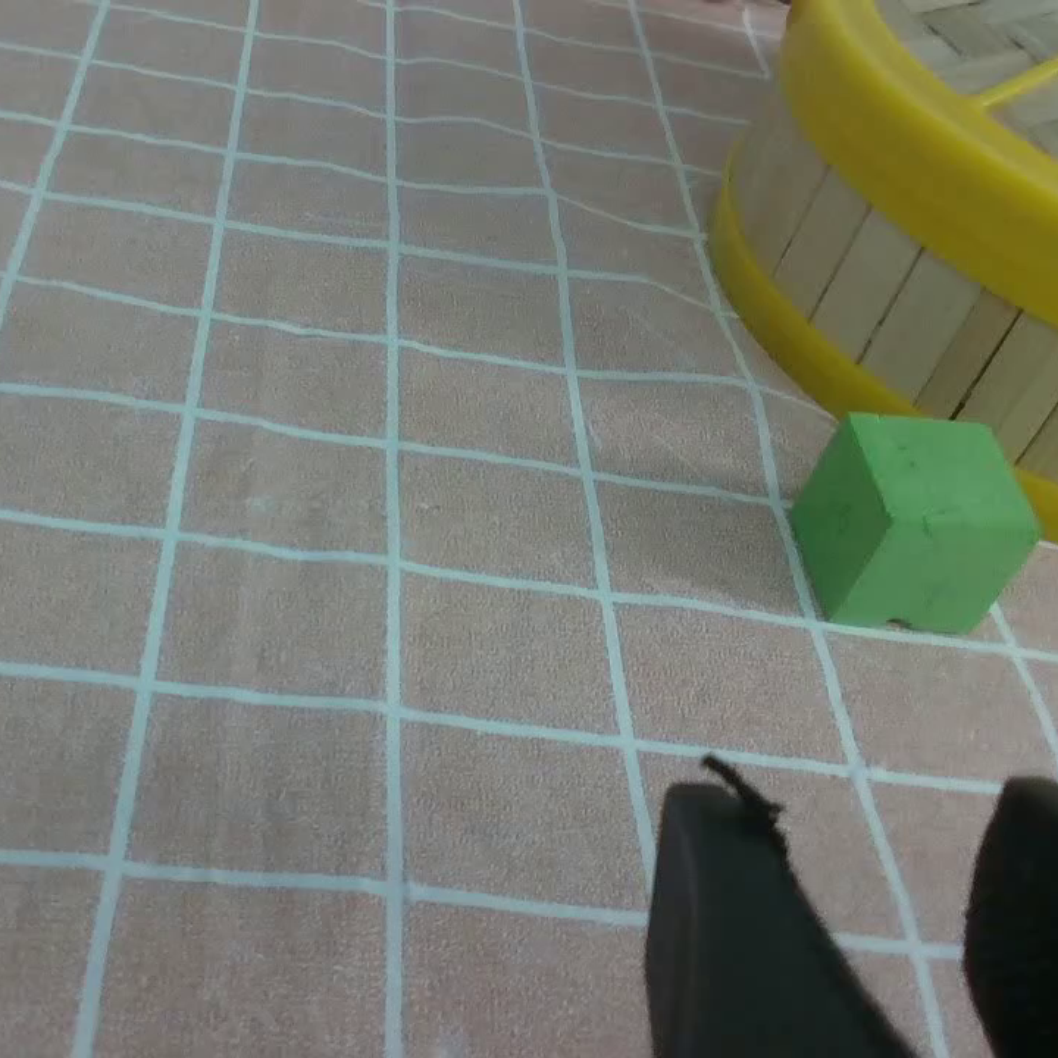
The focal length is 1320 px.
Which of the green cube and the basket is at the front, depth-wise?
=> green cube
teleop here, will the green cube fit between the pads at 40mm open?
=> Nope.
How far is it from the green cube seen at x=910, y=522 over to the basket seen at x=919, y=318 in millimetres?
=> 70
